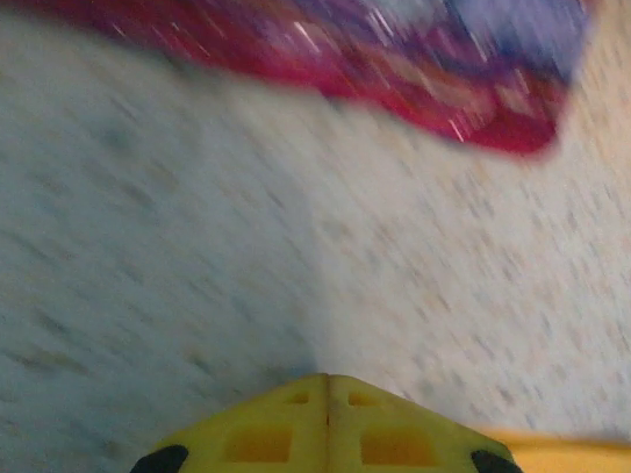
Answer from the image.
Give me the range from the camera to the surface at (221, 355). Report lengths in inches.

3.4 inches, roughly.

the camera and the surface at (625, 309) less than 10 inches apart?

yes

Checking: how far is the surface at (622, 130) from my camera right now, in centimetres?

Its depth is about 12.5 centimetres.

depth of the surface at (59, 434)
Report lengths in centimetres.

7.7 centimetres.

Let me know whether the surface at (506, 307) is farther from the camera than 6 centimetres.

yes

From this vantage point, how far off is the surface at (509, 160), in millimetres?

Somewhere near 109 millimetres.

